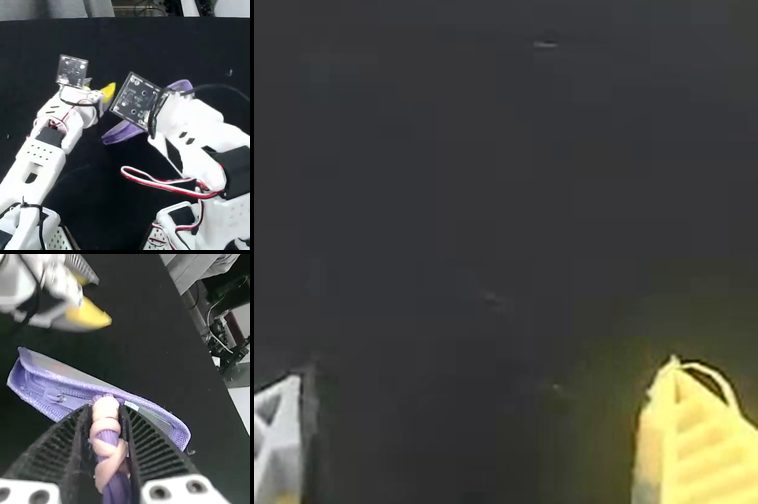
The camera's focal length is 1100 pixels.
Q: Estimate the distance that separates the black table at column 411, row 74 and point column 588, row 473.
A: Best guess: 13.3 cm.
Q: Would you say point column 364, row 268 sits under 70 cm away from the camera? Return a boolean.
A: true
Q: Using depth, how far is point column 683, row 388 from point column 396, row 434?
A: ~14.2 cm
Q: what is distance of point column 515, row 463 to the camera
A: The camera is 26.5 cm from point column 515, row 463.
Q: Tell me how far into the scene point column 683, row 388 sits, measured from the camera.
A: Approximately 13.4 cm.
